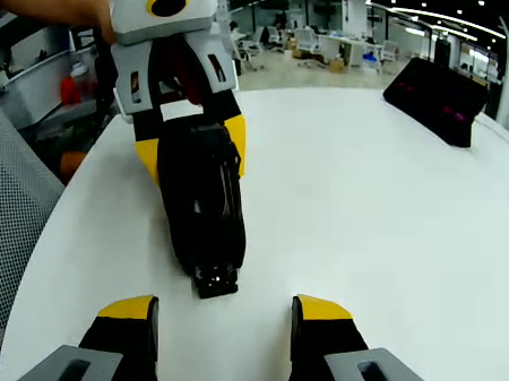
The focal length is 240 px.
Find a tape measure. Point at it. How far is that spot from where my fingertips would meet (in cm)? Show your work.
Where the fingertips would meet: pixel (232, 288), depth ≈ 12.5 cm
Tape measure: pixel (204, 197), depth ≈ 12.9 cm
Ahead = object depth - fingertip depth = 12.9 - 12.5 = 0.4 cm
Right of the fingertips ≈ -1.5 cm
Down from the fingertips ≈ -5.2 cm
Straight-line distance = √(ahead² + right² + down²) = √(0.4² + (-1.5)² + (-5.2)²) = 5.4 cm
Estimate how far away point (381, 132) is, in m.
0.294
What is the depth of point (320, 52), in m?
3.514
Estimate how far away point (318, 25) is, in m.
4.405
